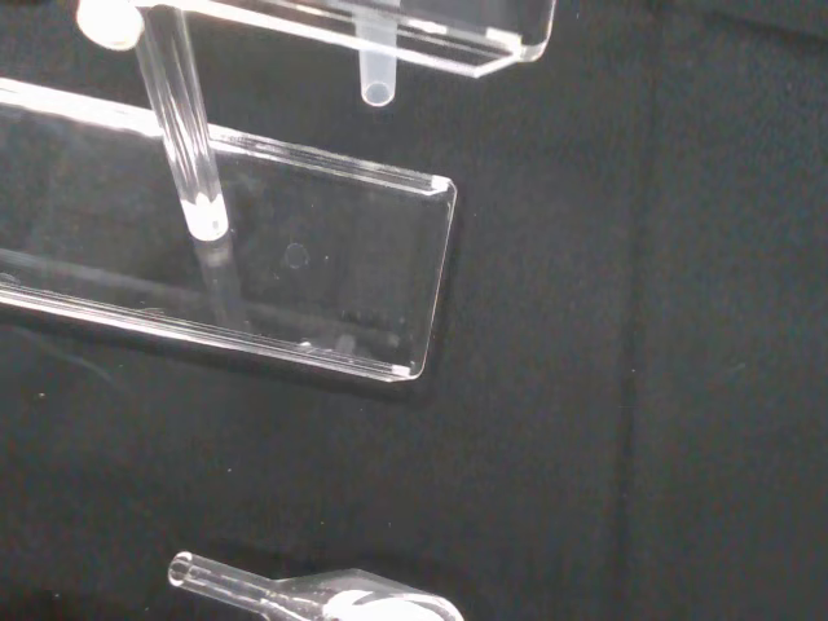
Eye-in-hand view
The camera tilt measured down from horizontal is 66 degrees.
